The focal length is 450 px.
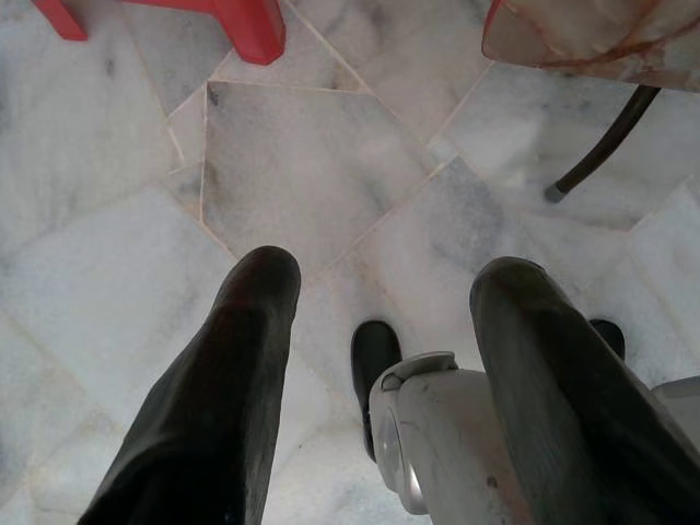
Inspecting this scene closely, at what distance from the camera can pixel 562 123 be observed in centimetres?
66.4

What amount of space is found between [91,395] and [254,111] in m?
0.483

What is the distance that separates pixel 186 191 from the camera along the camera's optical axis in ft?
2.170

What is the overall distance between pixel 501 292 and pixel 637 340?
69.2 centimetres

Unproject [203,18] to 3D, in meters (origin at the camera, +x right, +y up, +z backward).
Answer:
(-0.220, 0.365, -0.674)

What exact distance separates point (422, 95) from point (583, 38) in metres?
0.331

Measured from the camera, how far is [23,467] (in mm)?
650

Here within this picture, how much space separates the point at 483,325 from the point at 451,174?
59.3 cm

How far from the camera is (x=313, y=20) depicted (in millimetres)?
673

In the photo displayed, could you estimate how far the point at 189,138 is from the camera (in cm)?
66.5

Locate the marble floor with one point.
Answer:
[306,163]

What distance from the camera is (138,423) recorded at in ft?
0.213

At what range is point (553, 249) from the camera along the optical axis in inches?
25.80

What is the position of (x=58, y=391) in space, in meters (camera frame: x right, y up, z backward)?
(-0.427, -0.194, -0.654)

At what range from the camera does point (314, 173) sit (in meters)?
0.661
